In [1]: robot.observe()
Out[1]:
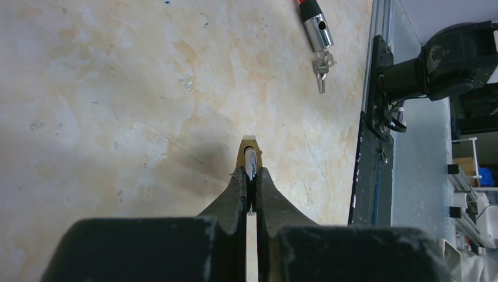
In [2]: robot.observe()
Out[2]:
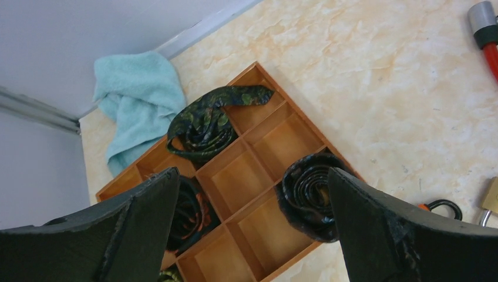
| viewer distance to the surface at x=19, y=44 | 0.415 m |
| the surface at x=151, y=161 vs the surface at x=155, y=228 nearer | the surface at x=155, y=228 |
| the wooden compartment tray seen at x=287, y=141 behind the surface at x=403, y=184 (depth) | 0.065 m |
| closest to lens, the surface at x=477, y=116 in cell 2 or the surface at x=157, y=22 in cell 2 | the surface at x=477, y=116 in cell 2 |
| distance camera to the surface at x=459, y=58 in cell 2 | 0.341 m |
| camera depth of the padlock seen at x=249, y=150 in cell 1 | 0.155 m |
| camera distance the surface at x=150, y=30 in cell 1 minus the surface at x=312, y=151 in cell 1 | -0.117 m |
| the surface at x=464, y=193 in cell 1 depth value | 0.772 m |
